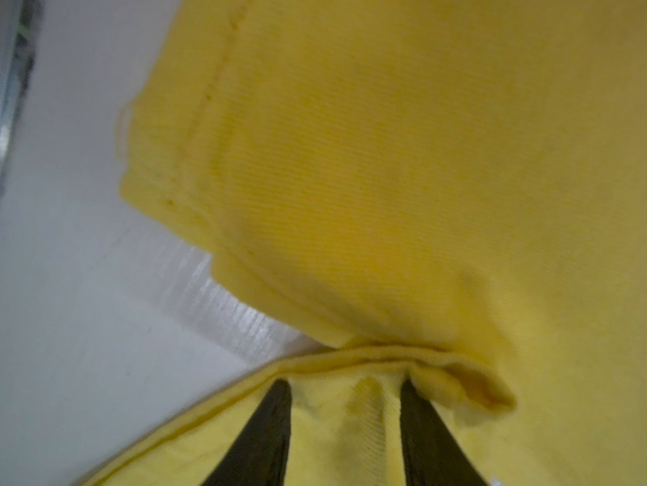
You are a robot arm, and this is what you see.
Compute the depth of the point at <161, 50> in camera coordinates. Measure in metres. Just the number. Answer: 0.067
Let me check the distance from the point at <118, 421> to the point at <119, 251>. Measure in metres. Just the number. Answer: 0.069
Work out whether the point at <119, 251> or the point at <118, 421> is the more distant one. Answer: point at <118, 421>
Could you figure out which of the point at <497, 447> and the point at <613, 186> is farther away? Answer: point at <497, 447>
